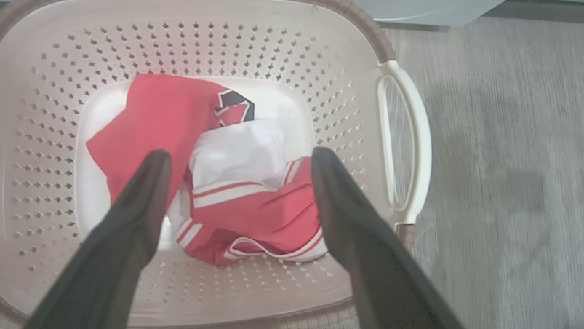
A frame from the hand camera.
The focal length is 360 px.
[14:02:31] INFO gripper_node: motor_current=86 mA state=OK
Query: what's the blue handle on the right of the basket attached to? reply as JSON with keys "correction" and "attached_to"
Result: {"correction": "the handle is white, not blue", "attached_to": "basket rim"}
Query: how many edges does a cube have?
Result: A cube has 12 edges.
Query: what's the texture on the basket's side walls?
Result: The walls are covered in rows of small round holes.
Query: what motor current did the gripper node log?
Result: 86 mA
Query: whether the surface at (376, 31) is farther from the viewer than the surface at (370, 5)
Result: no
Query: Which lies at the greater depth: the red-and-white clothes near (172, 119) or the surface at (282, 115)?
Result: It's the surface at (282, 115).
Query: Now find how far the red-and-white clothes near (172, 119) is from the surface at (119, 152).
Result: 68 millimetres
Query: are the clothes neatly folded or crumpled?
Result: Crumpled, loosely piled
